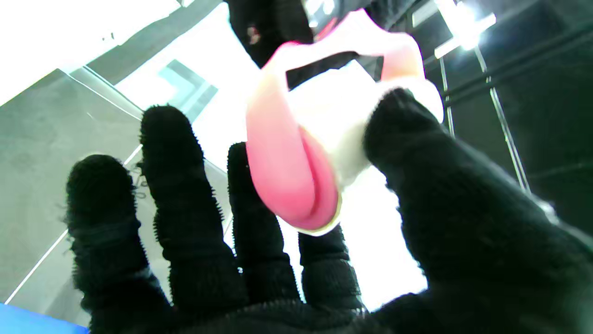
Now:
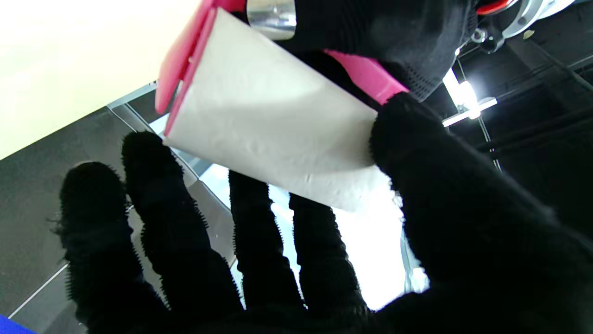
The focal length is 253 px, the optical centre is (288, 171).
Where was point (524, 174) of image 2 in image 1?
[521, 100]
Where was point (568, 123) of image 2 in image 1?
[568, 40]
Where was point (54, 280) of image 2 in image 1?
[47, 258]
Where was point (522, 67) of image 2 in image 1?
out of view
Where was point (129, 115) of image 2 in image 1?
[91, 78]
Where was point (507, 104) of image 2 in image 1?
[504, 27]
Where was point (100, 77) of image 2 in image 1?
[35, 29]
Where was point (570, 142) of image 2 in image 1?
[569, 61]
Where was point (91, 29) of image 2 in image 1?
out of view
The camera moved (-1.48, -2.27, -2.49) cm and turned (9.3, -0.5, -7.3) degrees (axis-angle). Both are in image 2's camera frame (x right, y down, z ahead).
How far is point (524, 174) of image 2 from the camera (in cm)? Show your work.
Match in image 1: (521, 100)
Lens distortion: small
Corrected for the turn = (521, 100) rotated by (-9.3, 0.5, 7.3) degrees = (524, 172)
Disparity in y = 172 - 174 = -2 px, too small to triangulate
Estimated depth ≈ 266.3 cm
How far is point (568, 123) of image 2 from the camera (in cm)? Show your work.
Match in image 1: (568, 40)
Lens distortion: too large to triangulate
Estimated depth ≈ 245.4 cm
